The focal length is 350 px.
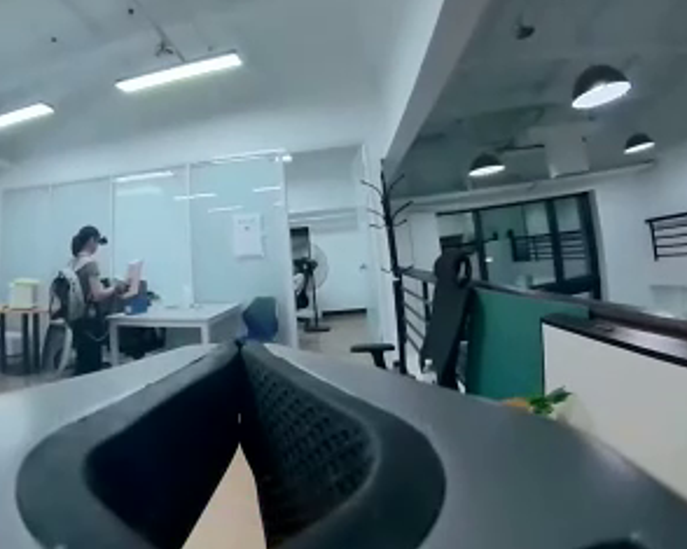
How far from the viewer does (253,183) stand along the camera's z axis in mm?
3792

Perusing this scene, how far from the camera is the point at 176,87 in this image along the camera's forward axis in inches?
145.12

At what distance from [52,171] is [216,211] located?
2.644 meters

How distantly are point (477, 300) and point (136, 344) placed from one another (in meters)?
3.126

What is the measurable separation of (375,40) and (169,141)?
2699 mm

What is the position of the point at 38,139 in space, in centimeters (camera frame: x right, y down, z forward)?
(-441.7, -178.7, 364.7)

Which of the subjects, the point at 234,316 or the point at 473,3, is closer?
the point at 473,3

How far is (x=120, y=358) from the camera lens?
3.106 meters

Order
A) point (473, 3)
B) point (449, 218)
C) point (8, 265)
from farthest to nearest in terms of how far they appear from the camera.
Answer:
point (449, 218), point (8, 265), point (473, 3)

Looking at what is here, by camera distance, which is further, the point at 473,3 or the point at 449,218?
the point at 449,218

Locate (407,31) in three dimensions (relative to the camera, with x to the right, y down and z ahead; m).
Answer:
(0.485, -1.472, 1.922)

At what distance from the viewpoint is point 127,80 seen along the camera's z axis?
2.427 metres

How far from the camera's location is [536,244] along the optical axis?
671.1cm

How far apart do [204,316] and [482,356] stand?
7.534 ft

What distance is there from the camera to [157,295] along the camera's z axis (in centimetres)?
365.4

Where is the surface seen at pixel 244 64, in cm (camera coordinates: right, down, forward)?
(-113.4, -256.0, 369.1)

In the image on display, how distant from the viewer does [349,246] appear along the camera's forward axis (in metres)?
6.687

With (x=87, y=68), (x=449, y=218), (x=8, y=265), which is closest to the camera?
(x=87, y=68)

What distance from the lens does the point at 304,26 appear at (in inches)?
130.08

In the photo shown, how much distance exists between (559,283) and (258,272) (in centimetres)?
581.0

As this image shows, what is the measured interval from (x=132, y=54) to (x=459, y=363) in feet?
14.435

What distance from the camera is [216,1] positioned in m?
2.645

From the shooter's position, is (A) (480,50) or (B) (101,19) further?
(A) (480,50)
